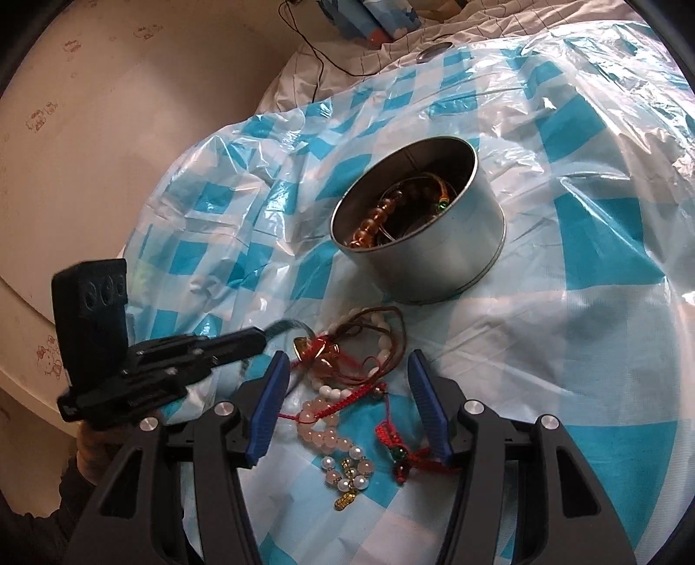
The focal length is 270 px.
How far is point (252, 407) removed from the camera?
8.0 centimetres

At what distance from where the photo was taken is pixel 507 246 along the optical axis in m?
0.125

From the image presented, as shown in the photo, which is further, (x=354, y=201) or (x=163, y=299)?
(x=163, y=299)

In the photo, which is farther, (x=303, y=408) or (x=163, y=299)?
(x=163, y=299)

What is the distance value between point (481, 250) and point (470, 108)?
0.202 meters

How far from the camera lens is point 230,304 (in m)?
0.318

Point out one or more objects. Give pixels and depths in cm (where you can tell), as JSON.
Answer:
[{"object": "loose bracelets", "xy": [330, 439]}, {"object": "tin", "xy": [438, 265], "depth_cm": 12.2}]

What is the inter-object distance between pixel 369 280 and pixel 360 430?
102 millimetres

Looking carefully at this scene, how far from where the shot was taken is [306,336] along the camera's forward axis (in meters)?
0.199

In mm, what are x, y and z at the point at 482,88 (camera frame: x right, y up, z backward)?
(154, 236, -216)

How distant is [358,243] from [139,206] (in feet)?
2.515

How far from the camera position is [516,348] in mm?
97

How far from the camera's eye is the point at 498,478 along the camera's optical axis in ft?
0.151

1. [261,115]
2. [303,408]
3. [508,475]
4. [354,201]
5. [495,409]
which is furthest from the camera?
[261,115]

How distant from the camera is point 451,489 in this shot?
8.2cm

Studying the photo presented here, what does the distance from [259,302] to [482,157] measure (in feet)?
0.802

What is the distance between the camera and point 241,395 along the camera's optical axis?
8.7 centimetres

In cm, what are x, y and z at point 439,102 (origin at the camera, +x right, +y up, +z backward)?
(10.5, 22.2, -24.5)
